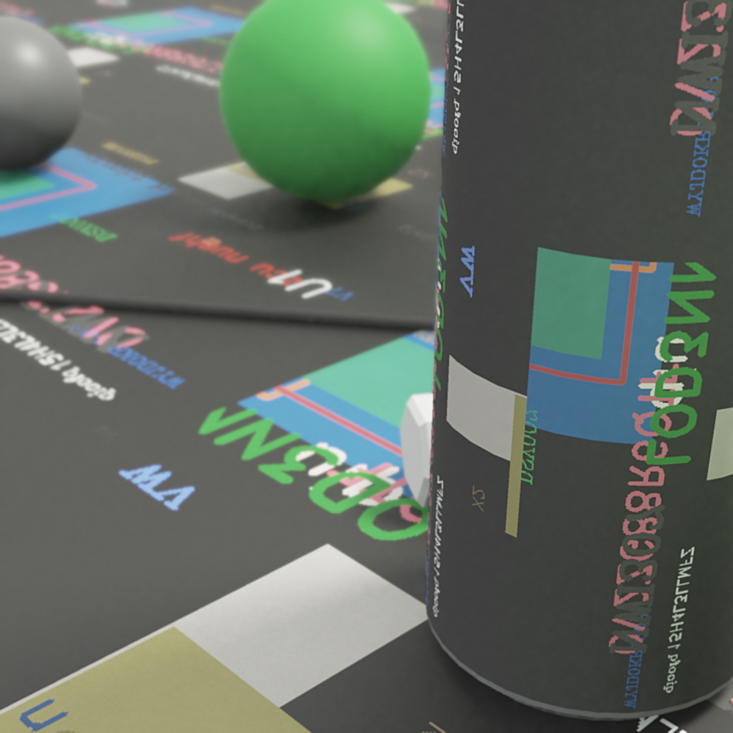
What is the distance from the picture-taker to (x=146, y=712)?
19.1 cm

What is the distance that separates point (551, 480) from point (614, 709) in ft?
0.127

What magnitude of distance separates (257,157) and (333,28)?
0.045 metres

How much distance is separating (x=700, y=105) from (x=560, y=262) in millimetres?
25

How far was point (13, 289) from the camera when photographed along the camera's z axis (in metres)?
0.331

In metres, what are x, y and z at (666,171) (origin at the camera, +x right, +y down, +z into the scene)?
(0.035, -0.023, 0.149)

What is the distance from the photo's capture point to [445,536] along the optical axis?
191mm

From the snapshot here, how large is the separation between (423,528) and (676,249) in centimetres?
9.9

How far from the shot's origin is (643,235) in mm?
153

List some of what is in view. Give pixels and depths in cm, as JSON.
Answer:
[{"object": "ball", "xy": [325, 95], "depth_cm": 36.7}]

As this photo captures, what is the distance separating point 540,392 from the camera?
166mm

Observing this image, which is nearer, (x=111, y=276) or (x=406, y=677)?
(x=406, y=677)

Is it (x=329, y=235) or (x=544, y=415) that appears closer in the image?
(x=544, y=415)

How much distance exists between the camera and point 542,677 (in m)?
0.185

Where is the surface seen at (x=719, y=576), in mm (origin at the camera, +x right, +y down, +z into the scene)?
(50, 30, 179)

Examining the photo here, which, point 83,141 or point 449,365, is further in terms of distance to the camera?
point 83,141

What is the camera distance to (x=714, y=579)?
178 millimetres

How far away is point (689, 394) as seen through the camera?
16.3 centimetres
